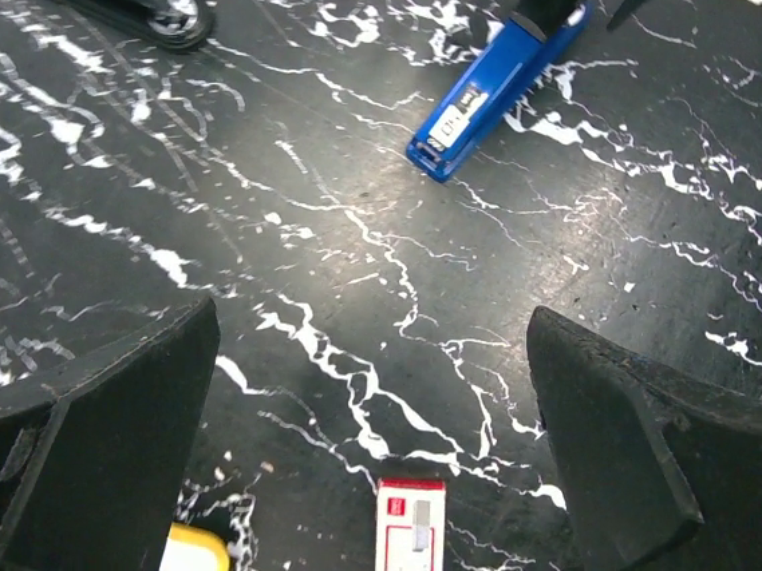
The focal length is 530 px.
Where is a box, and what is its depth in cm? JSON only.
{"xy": [410, 504], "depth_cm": 28.8}
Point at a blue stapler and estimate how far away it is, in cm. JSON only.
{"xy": [551, 15], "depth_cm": 27.4}
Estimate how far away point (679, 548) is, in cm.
7.4
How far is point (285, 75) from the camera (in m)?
0.330
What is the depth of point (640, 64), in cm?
32.7
